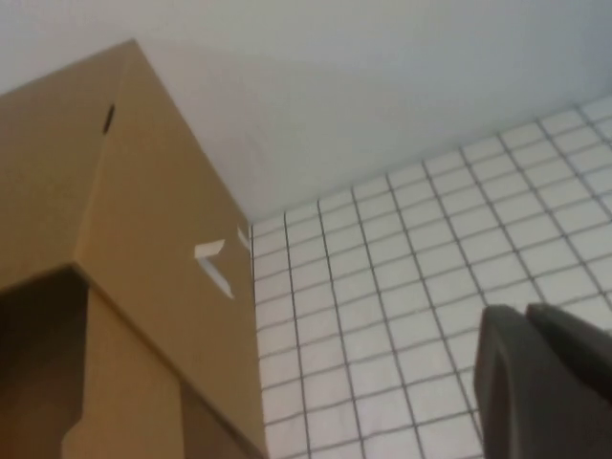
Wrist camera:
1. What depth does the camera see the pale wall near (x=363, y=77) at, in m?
It's 0.648 m away.
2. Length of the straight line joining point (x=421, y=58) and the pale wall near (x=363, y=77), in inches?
That's roughly 2.6 in.
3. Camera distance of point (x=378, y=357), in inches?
21.8 in.
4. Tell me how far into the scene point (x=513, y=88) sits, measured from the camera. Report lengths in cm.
About 67.2 cm.
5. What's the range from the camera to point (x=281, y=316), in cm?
I'd estimate 64.3 cm.
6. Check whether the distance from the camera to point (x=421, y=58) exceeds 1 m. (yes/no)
No.
